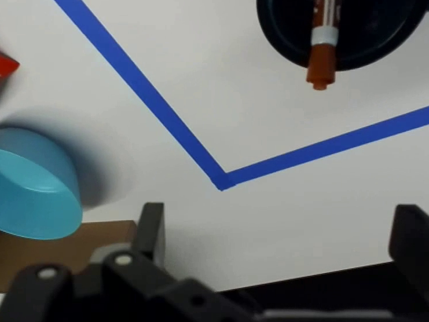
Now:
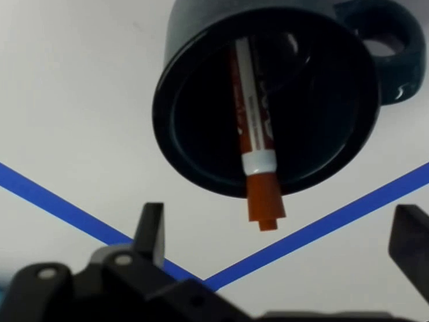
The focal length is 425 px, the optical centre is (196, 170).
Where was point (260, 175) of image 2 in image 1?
[323, 45]
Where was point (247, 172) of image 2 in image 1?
[313, 42]
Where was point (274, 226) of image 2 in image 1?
[324, 87]
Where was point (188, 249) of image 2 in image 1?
[223, 138]
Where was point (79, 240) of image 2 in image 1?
[137, 110]
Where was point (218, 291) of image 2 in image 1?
[235, 187]
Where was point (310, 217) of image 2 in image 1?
[334, 131]
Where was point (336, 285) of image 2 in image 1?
[335, 204]
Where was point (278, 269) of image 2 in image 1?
[292, 176]
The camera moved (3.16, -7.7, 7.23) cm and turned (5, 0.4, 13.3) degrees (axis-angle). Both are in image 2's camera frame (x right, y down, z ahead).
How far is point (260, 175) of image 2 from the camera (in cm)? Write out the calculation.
In image 1: (323, 45)
Lens distortion: small
Corrected for the turn = (323, 45) rotated by (-5, -0.4, -13.3) degrees = (290, 60)
Disparity in y = 60 − 175 = -115 px
Pixels from centre = 60 − 170 = -110 px
Depth = (focal length × move down − pixels from centre × move ahead) ÷ disparity = (425 × (-7.7) − (-110) × 7.23) ÷ (-115) = (-3272.5 − (-795.3)) ÷ (-115) = -2477.2 ÷ (-115) = 21.5 cm
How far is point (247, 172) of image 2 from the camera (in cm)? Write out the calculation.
In image 1: (313, 42)
Lens distortion: small
Corrected for the turn = (313, 42) rotated by (-5, -0.4, -13.3) degrees = (280, 59)
Disparity in y = 59 − 172 = -113 px
Pixels from centre = 59 − 170 = -111 px
Depth = (focal length × move down − pixels from centre × move ahead) ÷ disparity = (425 × (-7.7) − (-111) × 7.23) ÷ (-113) = (-3272.5 − (-802.53)) ÷ (-113) = -2469.97 ÷ (-113) = 21.9 cm
